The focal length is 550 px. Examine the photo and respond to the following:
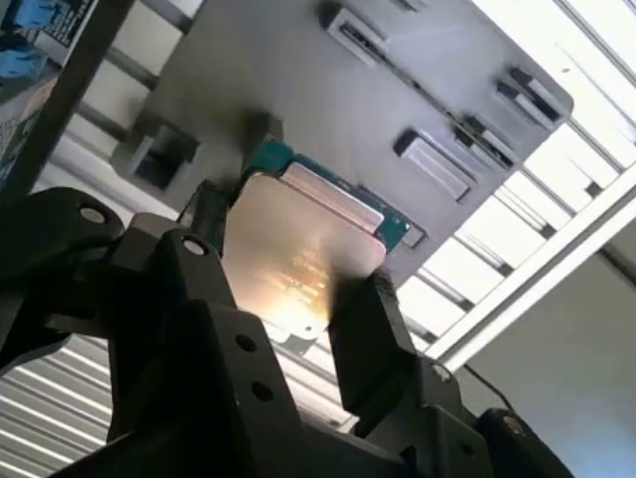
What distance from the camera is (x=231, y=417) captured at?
7.0 centimetres

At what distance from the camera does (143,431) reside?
0.07 meters

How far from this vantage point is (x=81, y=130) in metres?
0.34

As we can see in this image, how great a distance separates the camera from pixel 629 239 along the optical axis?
4.645ft

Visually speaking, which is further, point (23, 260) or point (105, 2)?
point (105, 2)

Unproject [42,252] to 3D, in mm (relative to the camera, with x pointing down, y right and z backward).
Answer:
(2, -44, -85)

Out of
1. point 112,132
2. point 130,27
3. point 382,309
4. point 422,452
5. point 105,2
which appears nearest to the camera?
point 422,452

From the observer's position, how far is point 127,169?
1.026 ft

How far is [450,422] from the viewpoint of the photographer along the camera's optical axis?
97 millimetres

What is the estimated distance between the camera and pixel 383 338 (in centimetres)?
13.1

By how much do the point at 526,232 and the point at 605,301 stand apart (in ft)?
4.14

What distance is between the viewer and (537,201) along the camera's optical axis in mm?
401

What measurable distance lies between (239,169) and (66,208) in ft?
0.87

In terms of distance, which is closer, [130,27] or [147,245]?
[147,245]

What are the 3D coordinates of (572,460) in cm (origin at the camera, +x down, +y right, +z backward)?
(72.8, 83.1, -182.6)

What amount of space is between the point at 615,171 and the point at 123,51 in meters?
0.33

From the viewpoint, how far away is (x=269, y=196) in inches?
5.10

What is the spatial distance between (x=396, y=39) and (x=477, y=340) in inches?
9.67

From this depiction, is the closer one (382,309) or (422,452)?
(422,452)

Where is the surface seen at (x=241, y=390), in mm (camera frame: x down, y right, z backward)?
(21, -11, -74)

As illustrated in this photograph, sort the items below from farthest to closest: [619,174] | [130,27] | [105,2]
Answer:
[619,174], [130,27], [105,2]

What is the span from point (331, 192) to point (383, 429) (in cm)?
5.5
